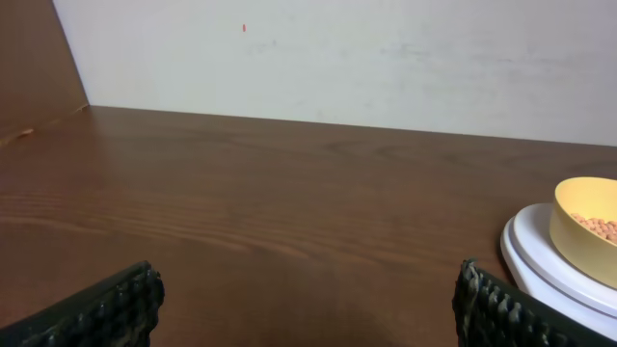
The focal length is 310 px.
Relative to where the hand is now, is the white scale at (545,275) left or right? Right.
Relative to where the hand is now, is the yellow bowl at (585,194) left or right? Right.
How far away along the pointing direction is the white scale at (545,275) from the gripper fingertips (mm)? 136 millimetres.
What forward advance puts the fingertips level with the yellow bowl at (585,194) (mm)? 206 millimetres.
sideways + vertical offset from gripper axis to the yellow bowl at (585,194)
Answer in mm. Right 281 millimetres, down 87 millimetres.
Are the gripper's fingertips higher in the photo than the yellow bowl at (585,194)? No.
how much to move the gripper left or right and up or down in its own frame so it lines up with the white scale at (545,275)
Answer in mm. Right 206 millimetres, down 129 millimetres.
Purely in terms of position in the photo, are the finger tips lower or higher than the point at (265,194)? Lower.
